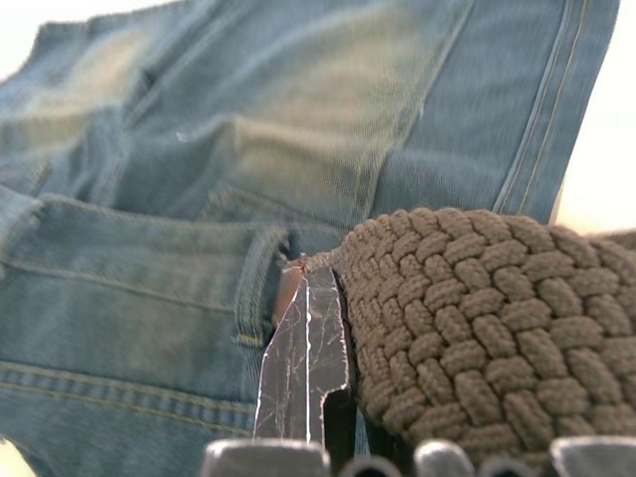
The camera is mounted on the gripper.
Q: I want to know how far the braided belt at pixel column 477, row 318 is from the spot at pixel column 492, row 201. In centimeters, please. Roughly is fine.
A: 11 centimetres
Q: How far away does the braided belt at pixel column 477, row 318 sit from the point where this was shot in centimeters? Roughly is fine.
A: 6 centimetres
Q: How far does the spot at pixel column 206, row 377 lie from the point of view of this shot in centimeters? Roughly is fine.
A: 16 centimetres
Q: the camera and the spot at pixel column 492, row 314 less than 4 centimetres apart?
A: no
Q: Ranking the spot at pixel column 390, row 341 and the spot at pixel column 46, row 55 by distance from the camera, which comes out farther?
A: the spot at pixel column 46, row 55
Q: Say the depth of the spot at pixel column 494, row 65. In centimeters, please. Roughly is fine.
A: 20 centimetres
